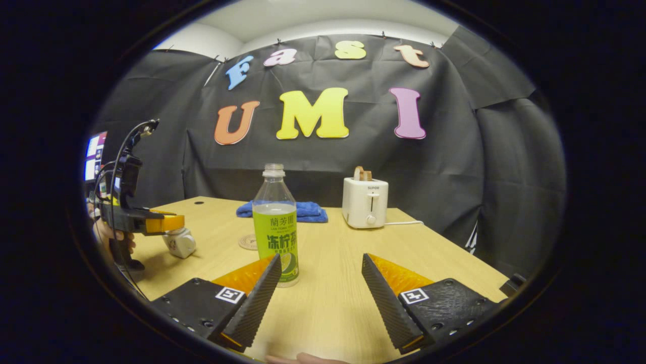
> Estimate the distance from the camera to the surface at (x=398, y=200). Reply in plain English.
The surface at (x=398, y=200) sits about 67.6 cm away.
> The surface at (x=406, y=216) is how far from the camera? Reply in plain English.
I'd estimate 58.5 cm.
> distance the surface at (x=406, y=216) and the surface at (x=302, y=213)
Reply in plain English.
approx 41.1 cm
